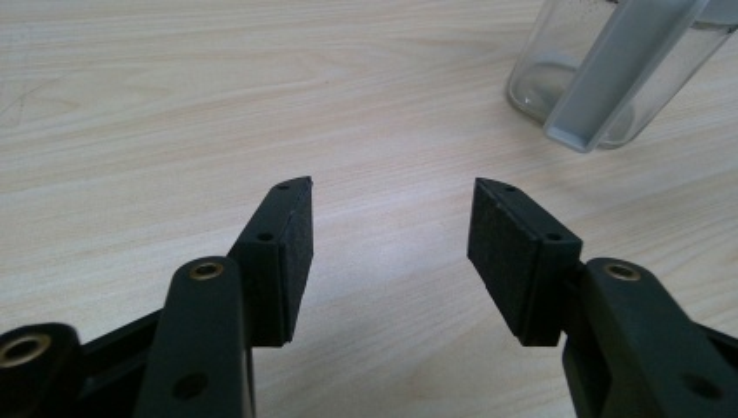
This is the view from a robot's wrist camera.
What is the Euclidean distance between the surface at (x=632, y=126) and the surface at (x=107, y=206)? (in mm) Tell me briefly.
I get 240 millimetres.
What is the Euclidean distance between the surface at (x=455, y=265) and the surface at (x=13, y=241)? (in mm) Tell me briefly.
I get 163 millimetres.
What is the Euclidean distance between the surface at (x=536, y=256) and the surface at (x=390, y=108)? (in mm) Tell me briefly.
I get 140 millimetres.
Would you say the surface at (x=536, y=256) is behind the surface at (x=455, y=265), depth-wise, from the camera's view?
no
